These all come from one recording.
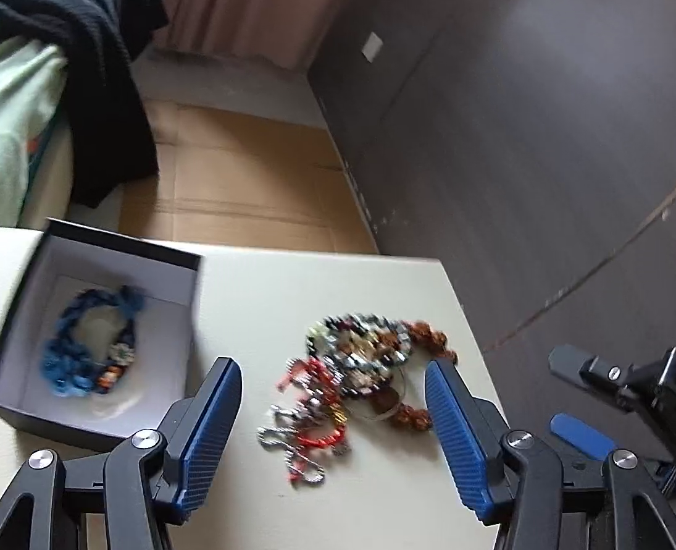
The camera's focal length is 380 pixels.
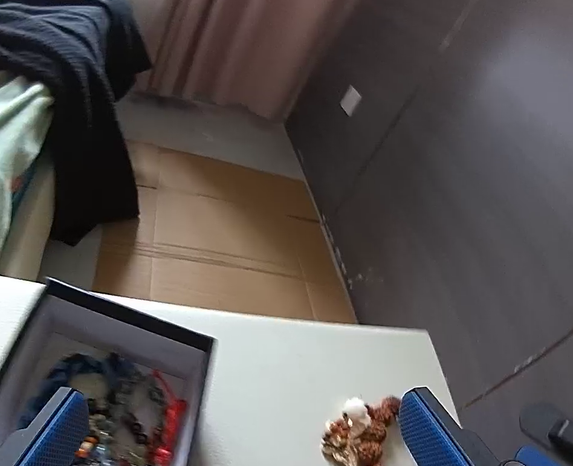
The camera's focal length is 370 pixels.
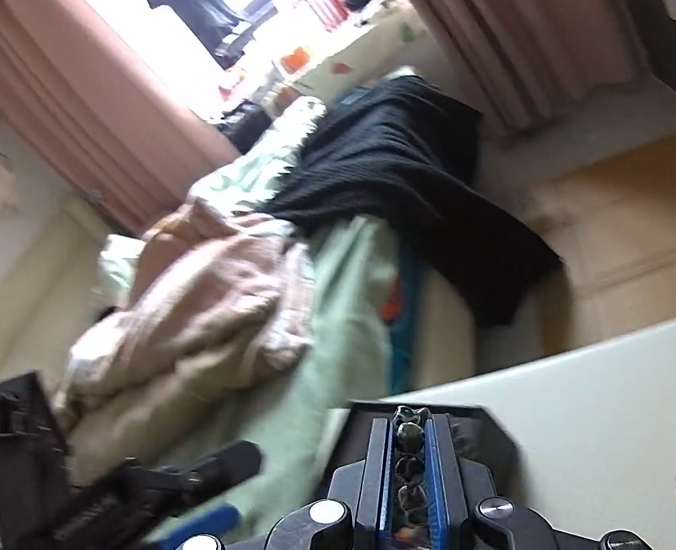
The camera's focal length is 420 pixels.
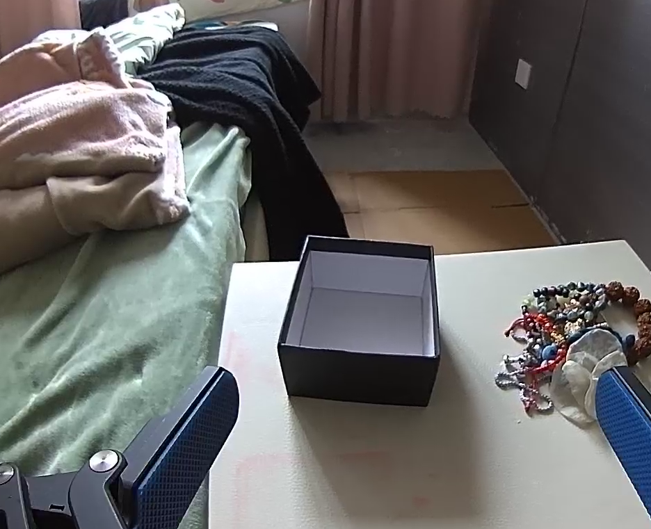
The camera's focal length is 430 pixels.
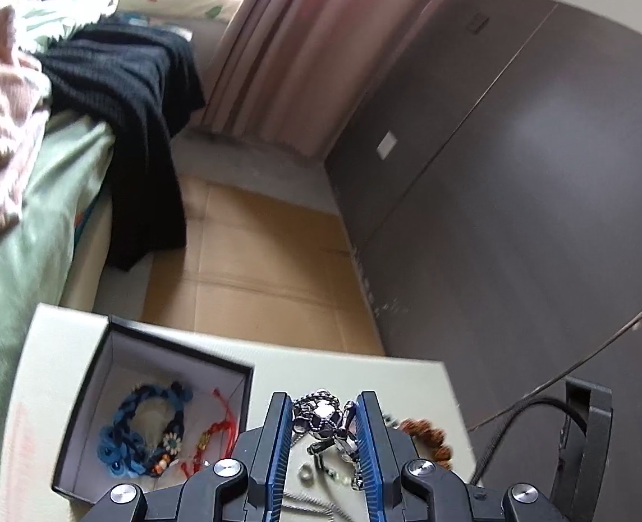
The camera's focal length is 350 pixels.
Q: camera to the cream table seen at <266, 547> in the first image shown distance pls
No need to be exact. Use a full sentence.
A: The cream table seen at <266, 547> in the first image shown sits 18 cm from the camera.
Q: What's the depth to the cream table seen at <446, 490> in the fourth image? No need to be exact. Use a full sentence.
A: The camera's distance to the cream table seen at <446, 490> in the fourth image comes out to 24 cm.
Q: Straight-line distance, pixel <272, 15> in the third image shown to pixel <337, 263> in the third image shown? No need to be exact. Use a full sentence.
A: Taking depth into account, pixel <272, 15> in the third image shown and pixel <337, 263> in the third image shown are 144 cm apart.
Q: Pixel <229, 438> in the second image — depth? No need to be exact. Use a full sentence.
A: The camera's distance to pixel <229, 438> in the second image comes out to 21 cm.
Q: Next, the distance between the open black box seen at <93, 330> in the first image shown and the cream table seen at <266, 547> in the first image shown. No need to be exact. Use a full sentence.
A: Measured in 3D, the distance from the open black box seen at <93, 330> in the first image shown to the cream table seen at <266, 547> in the first image shown is 17 cm.
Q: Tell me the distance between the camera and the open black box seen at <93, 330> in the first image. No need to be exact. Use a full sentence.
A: As far as I can tell, the open black box seen at <93, 330> in the first image is 19 cm from the camera.
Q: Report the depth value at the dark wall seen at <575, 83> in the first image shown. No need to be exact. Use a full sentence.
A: Relative to the camera, the dark wall seen at <575, 83> in the first image shown sits at a depth of 54 cm.
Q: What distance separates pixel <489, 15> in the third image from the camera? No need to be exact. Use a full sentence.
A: Measured from the camera, pixel <489, 15> in the third image is 109 cm away.
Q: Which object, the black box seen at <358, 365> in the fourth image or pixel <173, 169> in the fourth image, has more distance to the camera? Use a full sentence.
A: Of the pair the black box seen at <358, 365> in the fourth image and pixel <173, 169> in the fourth image, the one farther out is pixel <173, 169> in the fourth image.
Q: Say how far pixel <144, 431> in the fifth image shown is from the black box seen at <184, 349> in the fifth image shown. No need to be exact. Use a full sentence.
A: The segment joining pixel <144, 431> in the fifth image shown and the black box seen at <184, 349> in the fifth image shown has a length of 7 cm.
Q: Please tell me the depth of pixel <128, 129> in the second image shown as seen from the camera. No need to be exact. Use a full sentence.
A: In camera coordinates, pixel <128, 129> in the second image shown has a depth of 119 cm.
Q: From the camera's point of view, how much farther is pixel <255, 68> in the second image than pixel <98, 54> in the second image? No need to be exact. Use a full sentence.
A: Relative to pixel <98, 54> in the second image, pixel <255, 68> in the second image is further back by 81 cm.
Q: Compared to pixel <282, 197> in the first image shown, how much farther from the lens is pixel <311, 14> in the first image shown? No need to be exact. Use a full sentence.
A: Depth-wise, pixel <311, 14> in the first image shown exceeds pixel <282, 197> in the first image shown by 20 cm.
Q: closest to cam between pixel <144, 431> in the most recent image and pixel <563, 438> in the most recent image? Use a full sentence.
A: Of pixel <144, 431> in the most recent image and pixel <563, 438> in the most recent image, the one in front from the camera's view is pixel <563, 438> in the most recent image.
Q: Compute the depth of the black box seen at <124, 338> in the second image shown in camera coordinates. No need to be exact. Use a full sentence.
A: The black box seen at <124, 338> in the second image shown lies at roughly 20 cm from the camera.
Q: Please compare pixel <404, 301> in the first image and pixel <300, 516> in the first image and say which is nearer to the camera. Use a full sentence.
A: Of pixel <404, 301> in the first image and pixel <300, 516> in the first image, the one in front from the camera's view is pixel <300, 516> in the first image.
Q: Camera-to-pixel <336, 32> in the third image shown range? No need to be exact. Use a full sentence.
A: Along the camera's viewing axis, pixel <336, 32> in the third image shown is 184 cm out.
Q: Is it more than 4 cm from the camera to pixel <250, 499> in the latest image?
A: Yes.
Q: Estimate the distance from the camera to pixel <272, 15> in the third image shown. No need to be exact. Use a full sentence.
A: The z-distance from the camera to pixel <272, 15> in the third image shown is 148 cm.
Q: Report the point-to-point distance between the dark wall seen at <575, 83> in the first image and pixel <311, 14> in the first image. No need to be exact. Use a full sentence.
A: The dark wall seen at <575, 83> in the first image and pixel <311, 14> in the first image are 109 cm apart.
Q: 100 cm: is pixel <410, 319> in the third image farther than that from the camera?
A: No.
